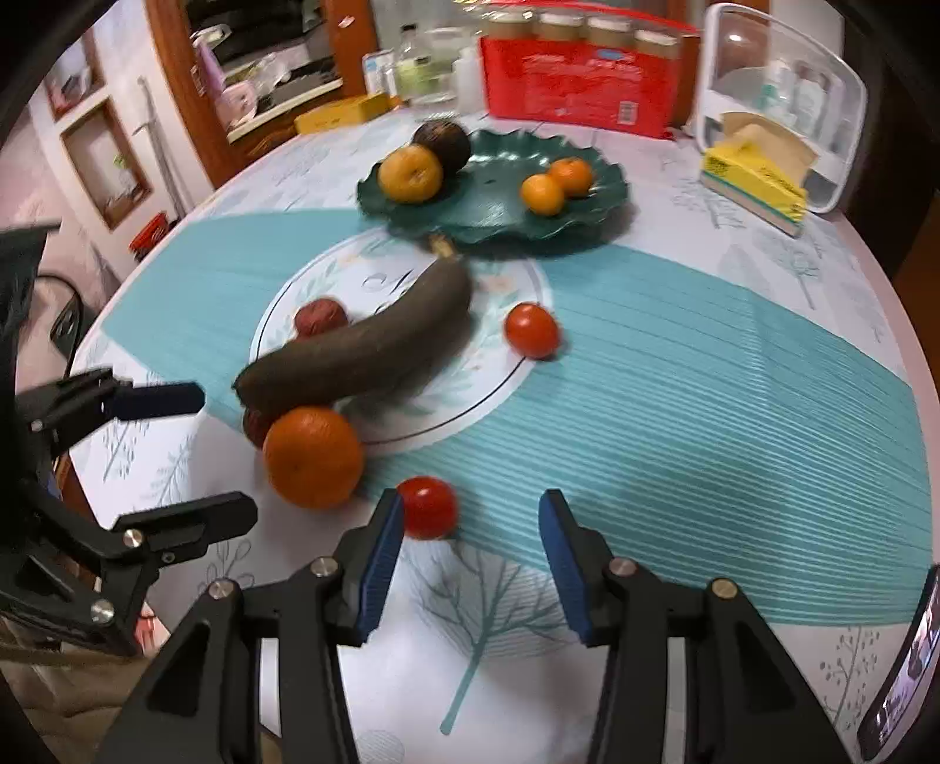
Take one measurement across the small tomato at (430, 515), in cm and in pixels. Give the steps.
Real size ≈ 2.5 cm
Edges: (424, 475), (435, 539)
Size in the image = √((435 − 424)² + (539 − 475)²) = 65 px
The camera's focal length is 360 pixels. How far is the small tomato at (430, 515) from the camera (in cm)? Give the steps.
Depth = focal length × real size ÷ size in the image = 360 × 2.5 ÷ 65 = 13.8 cm
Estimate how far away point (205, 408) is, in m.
0.194
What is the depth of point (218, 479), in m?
0.167
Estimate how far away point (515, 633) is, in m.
0.123
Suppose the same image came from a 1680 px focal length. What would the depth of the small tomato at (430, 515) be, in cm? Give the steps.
Depth = focal length × real size ÷ size in the image = 1680 × 2.5 ÷ 65 = 64.6 cm
